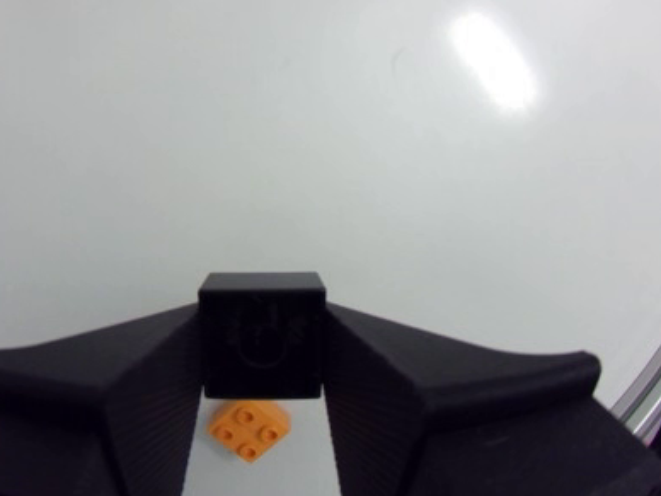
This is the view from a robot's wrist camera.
Query: Let me know the depth of the point at (x=414, y=126). Answer in centimetres. Return JSON.
Result: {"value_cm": 20.5}
Query: Give an estimate of the distance between the orange brick at (x=249, y=430) and the white table at (x=242, y=133). Answer in centimetres. Return JSON.
Result: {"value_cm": 15.6}
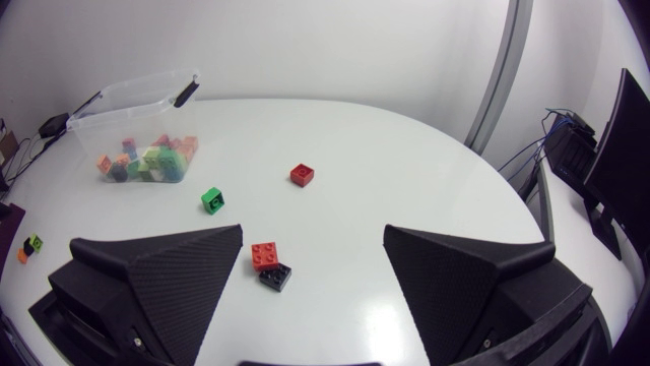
Query: Let me know the depth of the black brick at (x=273, y=275). Answer in centimetres. Return JSON.
Result: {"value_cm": 26.8}
Query: Give an estimate of the distance between the black brick at (x=273, y=275) and the point at (x=399, y=125). Answer in centimetres. Return JSON.
Result: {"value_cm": 53.8}
